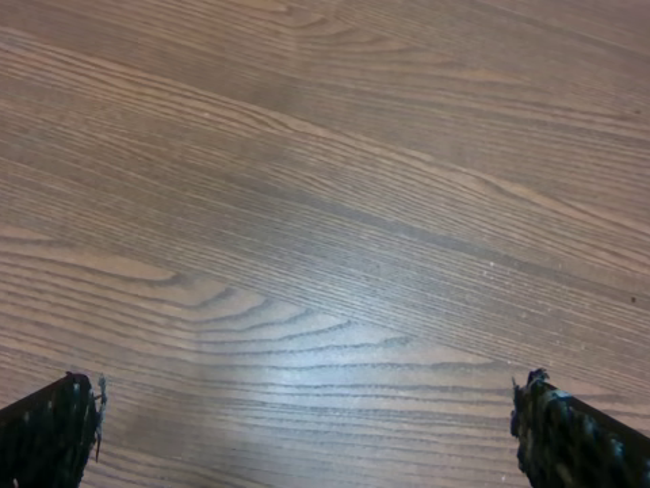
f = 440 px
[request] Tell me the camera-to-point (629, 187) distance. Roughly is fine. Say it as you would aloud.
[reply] Forty-three centimetres
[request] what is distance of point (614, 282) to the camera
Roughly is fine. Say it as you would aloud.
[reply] Thirty-nine centimetres
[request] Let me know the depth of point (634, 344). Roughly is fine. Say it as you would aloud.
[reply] Thirty-seven centimetres
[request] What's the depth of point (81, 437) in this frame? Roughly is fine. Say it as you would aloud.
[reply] Nine centimetres
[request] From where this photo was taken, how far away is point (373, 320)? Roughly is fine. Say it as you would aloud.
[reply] Thirty-four centimetres
